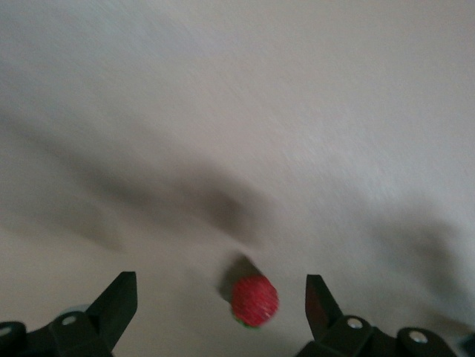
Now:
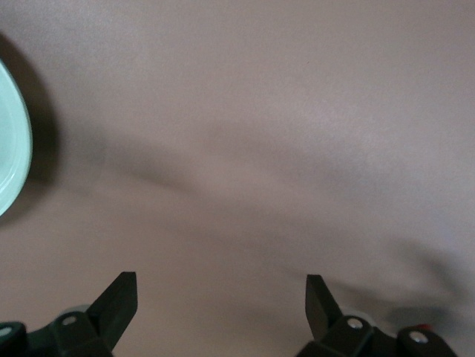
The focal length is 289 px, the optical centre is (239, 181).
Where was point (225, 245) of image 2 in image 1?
[91, 156]
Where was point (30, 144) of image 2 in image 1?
out of view
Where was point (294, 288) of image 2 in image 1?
[197, 272]
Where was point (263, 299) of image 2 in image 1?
[140, 277]
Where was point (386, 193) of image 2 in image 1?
[385, 146]
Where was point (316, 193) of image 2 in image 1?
[269, 108]
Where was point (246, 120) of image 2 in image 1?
out of view
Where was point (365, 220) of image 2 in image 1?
[341, 185]
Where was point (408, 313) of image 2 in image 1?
out of view
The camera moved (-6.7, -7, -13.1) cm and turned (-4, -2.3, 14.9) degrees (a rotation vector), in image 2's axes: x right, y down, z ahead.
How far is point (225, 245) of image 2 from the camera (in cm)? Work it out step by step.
Same point in image 1: (91, 156)
Lens distortion: small
Corrected for the turn = (91, 156) rotated by (4, 2.3, -14.9) degrees = (101, 173)
Parallax in x = 101 - 225 = -124 px
Pixels from centre = 101 - 239 = -138 px
Depth = (focal length * move right - pixels from centre * move ahead) / parallax = (289 * (-6.7) - (-138) * (-13.1)) / (-124) = (-1936.3 - 1807.8) / (-124) = -3744.1 / (-124) = 30.2 cm
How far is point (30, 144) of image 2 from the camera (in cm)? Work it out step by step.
Same point in image 1: out of view, so can't triangulate
Estimated depth ≈ 22.7 cm
